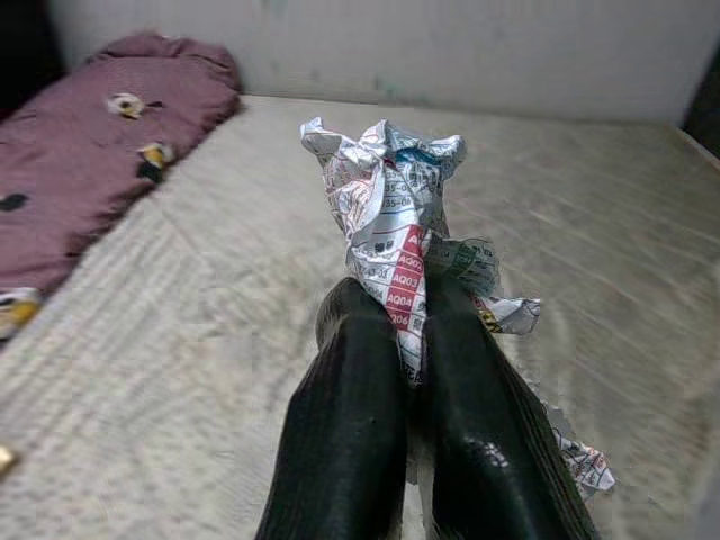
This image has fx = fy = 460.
is point 515,282 further away than 30 centimeters from cam
yes
Which one is closer to the lens, point 388,127 or point 135,442, in this image? Tell me briefly.
That would be point 388,127.
From where the camera sits, does point 187,491 lie nearer than point 227,213?
yes
Range to point 657,221 in centimeters? Tell me briefly.
The camera is 86.2 centimeters from point 657,221.
Would point 669,269 be more than 37 centimeters from the camera in this shot?
yes
Measure how far point 657,221 and point 388,127 are from each other. (in centimeters) Tell me briefly.
Approximately 95.1 centimeters.
